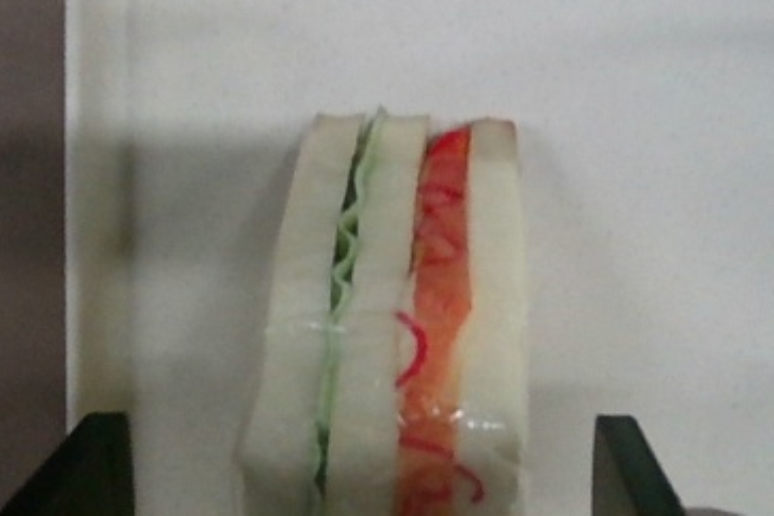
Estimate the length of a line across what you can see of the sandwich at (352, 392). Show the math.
Physical size ≈ 4.4 cm
Edges: (259, 382), (526, 411)
Apparent size = √((526 - 259)² + (411 - 382)²) = 269 px
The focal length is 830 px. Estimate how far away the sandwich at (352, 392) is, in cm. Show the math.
Depth = focal length · physical size / apparent size = 830 · 4.4 / 269 = 13.6 cm
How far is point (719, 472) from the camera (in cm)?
21.0
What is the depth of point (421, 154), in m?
0.179
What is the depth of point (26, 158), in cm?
20.2
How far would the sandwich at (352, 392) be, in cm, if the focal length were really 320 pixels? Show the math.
Depth = focal length · physical size / apparent size = 320 · 4.4 / 269 = 5.2 cm
